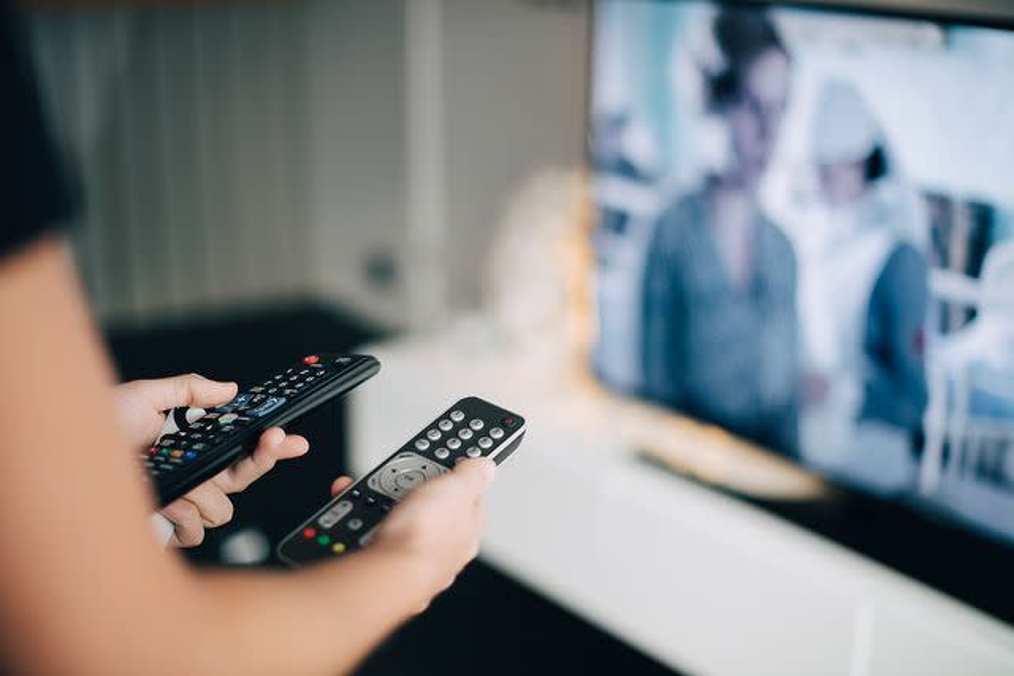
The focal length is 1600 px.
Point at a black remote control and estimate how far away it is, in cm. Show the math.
Position in the image: (404, 477)
Edges: (281, 559), (506, 410)
Size in pixels = sqrt((506 - 281)**2 + (559 - 410)**2) = 270 px
Actual size ~ 15.0 cm
Distance = focal length * actual size / size in pixels = 1600 * 15.0 / 270 = 88.9 cm
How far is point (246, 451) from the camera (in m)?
0.89
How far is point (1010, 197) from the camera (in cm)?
130.3
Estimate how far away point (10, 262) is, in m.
0.62
